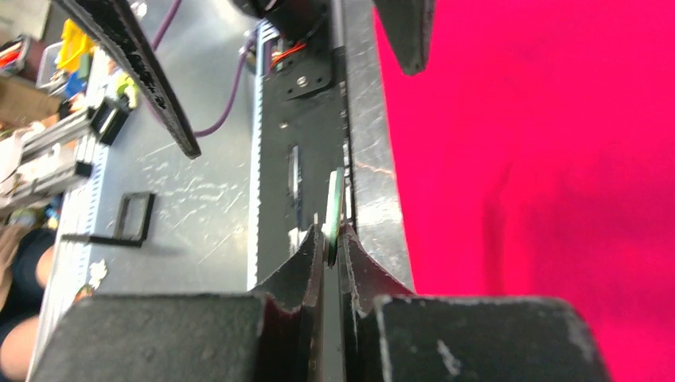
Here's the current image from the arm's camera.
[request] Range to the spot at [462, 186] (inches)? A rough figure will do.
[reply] About 11 inches
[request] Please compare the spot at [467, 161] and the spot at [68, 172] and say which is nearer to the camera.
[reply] The spot at [467, 161]
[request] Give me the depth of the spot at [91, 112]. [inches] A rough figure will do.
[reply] About 24 inches
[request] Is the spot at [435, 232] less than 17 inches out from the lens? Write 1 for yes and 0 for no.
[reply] 1
